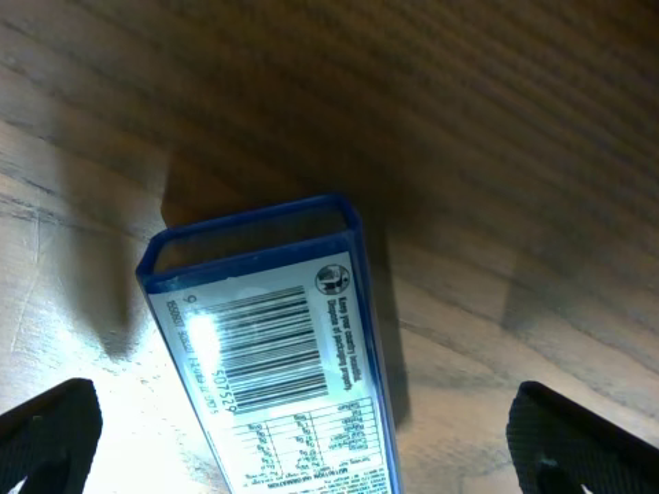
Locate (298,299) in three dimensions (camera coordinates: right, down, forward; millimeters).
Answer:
(-5, 9, 77)

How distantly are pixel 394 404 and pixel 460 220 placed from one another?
0.054 meters

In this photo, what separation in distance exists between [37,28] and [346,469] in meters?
0.105

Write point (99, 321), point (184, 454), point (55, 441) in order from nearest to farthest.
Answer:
point (55, 441), point (99, 321), point (184, 454)

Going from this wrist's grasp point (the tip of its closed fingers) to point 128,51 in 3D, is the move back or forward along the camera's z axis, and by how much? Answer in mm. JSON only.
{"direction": "back", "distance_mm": 18}

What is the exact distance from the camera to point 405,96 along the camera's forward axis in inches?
3.44

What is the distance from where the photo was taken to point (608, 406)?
134mm

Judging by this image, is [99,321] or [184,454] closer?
[99,321]

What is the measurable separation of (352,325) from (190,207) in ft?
0.134

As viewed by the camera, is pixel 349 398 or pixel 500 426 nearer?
pixel 349 398

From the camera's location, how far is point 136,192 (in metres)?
0.088

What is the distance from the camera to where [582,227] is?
0.106 metres

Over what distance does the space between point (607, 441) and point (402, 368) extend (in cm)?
5.3

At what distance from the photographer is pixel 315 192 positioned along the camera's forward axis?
0.093 meters

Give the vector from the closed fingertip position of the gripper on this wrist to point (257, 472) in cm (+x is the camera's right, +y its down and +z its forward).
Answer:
(-0.8, 1.5, 0.0)

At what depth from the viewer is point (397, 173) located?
0.094 m

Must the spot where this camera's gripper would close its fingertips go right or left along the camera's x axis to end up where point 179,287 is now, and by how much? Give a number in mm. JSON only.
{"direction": "left", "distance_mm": 18}

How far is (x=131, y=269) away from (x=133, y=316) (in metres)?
0.012

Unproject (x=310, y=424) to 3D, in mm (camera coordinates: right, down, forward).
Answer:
(-4, 36, 90)

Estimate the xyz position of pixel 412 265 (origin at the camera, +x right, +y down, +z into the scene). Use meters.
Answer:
(0.019, 0.004, 0.104)

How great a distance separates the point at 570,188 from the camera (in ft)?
0.332

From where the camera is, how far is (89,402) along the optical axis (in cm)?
9.0

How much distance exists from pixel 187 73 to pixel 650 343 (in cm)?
13.4

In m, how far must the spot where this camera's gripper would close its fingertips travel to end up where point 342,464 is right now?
0.017

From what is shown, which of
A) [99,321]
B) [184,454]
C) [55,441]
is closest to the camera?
[55,441]

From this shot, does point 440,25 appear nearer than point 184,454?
Yes

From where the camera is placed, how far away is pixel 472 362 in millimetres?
119
